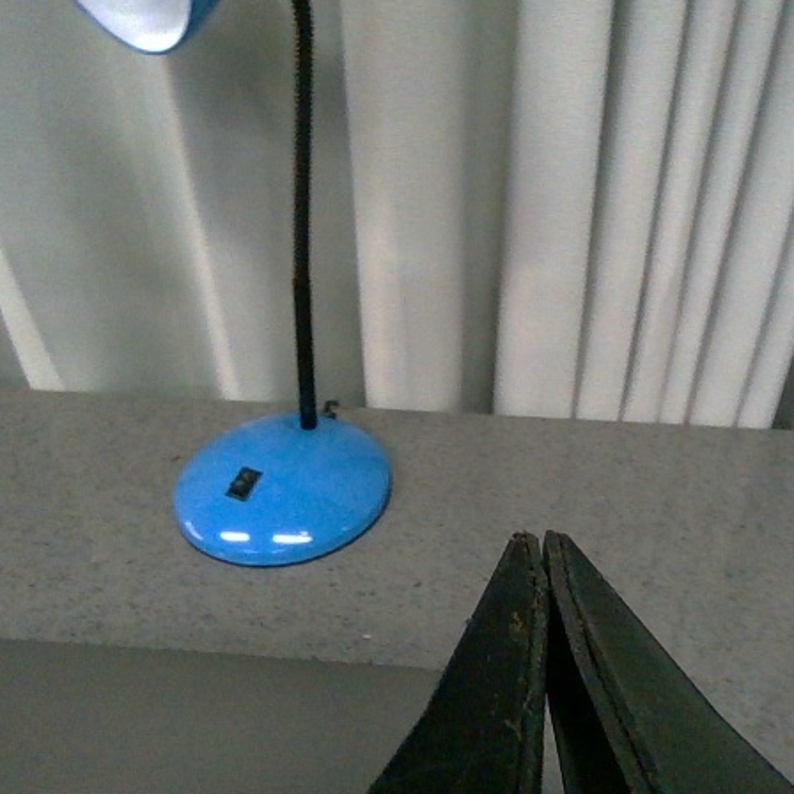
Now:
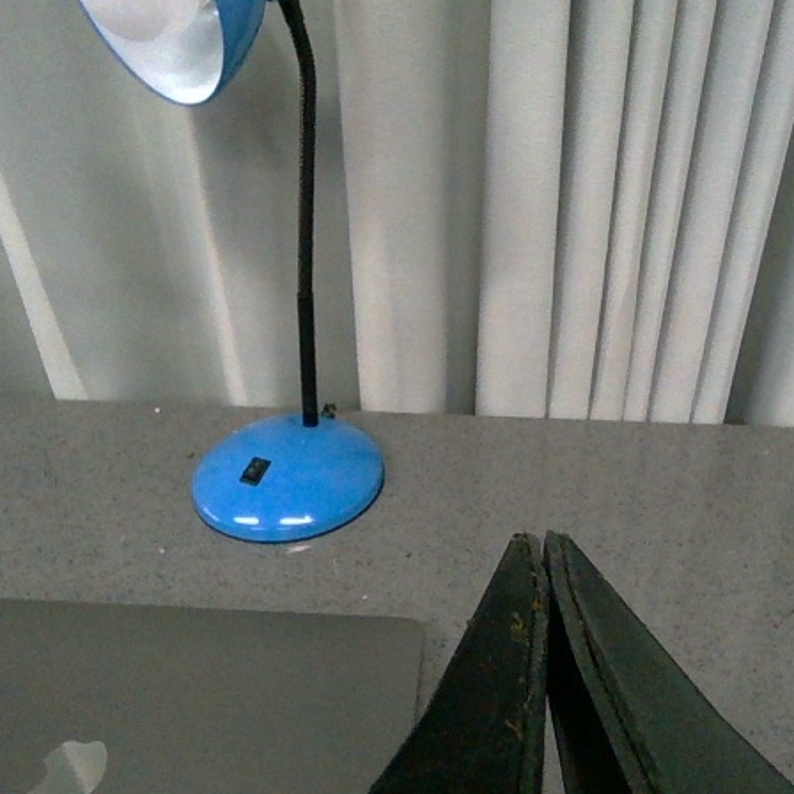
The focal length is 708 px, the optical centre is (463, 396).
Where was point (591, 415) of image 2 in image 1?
[623, 417]
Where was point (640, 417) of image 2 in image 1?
[679, 419]
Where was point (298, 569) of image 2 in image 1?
[291, 600]
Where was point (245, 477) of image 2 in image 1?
[232, 491]
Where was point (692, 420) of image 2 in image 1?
[737, 424]
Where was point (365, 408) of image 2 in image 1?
[371, 405]
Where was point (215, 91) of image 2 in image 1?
[184, 35]
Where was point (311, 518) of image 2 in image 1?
[307, 536]
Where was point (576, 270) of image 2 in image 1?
[614, 254]
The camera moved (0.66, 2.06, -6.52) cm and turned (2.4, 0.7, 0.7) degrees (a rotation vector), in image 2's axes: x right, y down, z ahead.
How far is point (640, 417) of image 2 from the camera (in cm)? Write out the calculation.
Same point in image 1: (679, 419)
Lens distortion: small
Without the rotation = (679, 419) rotated by (-2.4, -0.7, -0.7) degrees = (670, 446)
Disparity in x = 670 - 640 = 30 px
Pixels from centre = 670 - 463 = 207 px
Depth = (focal length * move right - pixels from centre * move ahead) / disparity = (708 * 0.66 - 207 * (-6.52)) / 30 = (467.28 - (-1349.64)) / 30 = 1816.92 / 30 = 60.6 cm
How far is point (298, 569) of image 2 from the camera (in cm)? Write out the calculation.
Same point in image 1: (291, 600)
Lens distortion: small
Without the rotation = (291, 600) rotated by (-2.4, -0.7, -0.7) degrees = (282, 635)
Disparity in y = 635 - 569 = 66 px
Pixels from centre = 635 - 396 = 239 px
Depth = (focal length * move down - pixels from centre * move ahead) / disparity = (708 * 2.06 - 239 * (-6.52)) / 66 = (1458.48 - (-1558.28)) / 66 = 3016.76 / 66 = 45.7 cm
